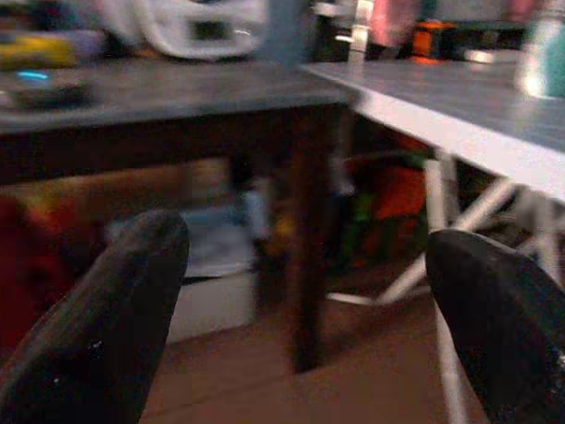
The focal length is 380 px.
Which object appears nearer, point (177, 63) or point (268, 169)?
point (177, 63)

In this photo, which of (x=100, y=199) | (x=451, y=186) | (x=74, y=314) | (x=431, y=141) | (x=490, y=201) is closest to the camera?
(x=74, y=314)

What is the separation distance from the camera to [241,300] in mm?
1005

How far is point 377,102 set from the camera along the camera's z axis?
0.578 m

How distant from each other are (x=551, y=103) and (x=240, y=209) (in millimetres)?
723

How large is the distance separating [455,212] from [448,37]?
410mm

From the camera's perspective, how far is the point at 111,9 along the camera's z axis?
0.926m

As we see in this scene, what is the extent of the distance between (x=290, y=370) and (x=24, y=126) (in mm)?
779

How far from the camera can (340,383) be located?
90.6 cm

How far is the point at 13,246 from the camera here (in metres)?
0.830

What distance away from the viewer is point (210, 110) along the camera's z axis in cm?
51.4

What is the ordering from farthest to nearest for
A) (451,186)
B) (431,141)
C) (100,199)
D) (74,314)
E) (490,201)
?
(100,199) → (451,186) → (490,201) → (431,141) → (74,314)

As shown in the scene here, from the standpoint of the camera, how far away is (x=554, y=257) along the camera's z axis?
89.1cm

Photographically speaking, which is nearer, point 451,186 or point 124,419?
point 124,419

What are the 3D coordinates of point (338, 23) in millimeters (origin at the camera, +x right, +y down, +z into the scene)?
(142, -482, 944)

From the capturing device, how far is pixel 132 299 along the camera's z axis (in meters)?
0.067

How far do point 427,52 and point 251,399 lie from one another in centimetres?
91.9

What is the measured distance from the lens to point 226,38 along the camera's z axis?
0.842 metres

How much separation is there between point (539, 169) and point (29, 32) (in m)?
1.065

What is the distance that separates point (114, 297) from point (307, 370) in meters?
0.958

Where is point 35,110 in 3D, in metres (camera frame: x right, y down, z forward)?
(-0.316, -0.130, 0.473)

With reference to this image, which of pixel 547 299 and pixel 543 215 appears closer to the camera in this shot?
pixel 547 299

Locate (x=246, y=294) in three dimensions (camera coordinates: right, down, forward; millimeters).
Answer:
(-97, 222, 998)
